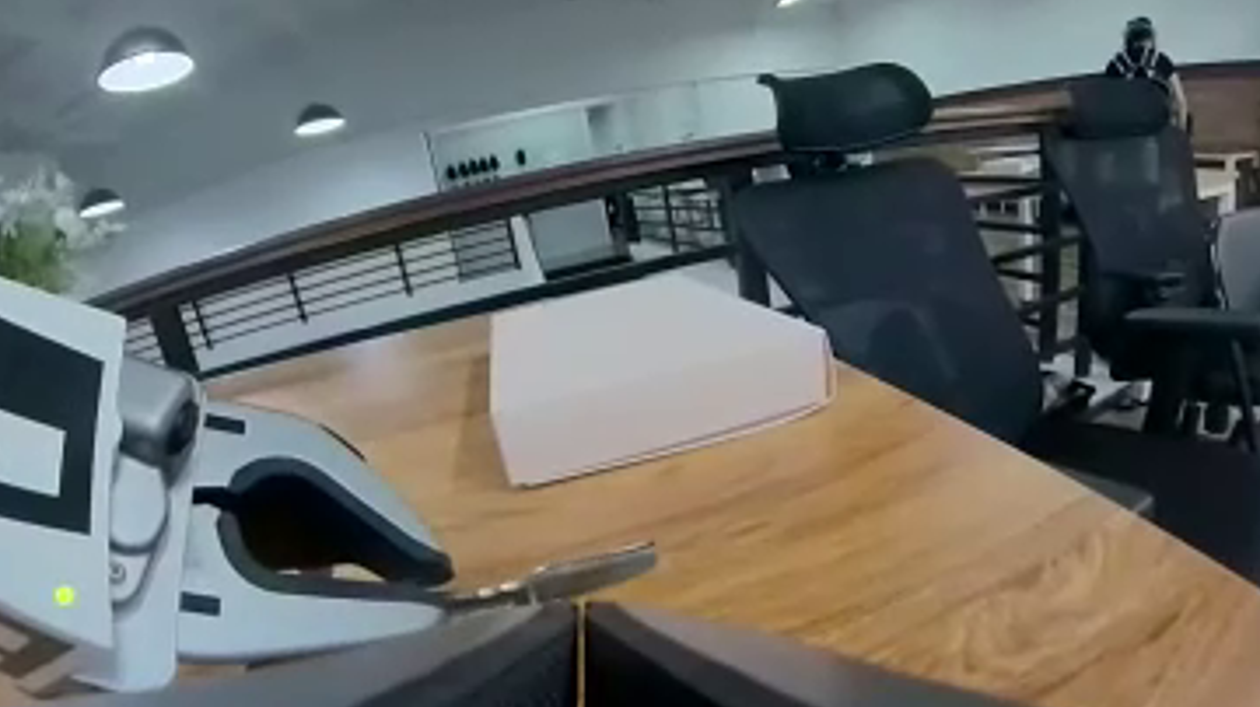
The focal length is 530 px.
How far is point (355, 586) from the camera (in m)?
0.168
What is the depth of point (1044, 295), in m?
1.471
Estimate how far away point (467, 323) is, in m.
0.883
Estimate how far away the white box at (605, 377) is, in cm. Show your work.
Real size ≈ 23.1 cm
Endpoints: (492, 404), (812, 329)
Size in the image = √((812 − 492)² + (404 − 329)²) = 329 px
Distance = focal length × real size / size in the image = 530 × 23.1 / 329 = 37.2 cm
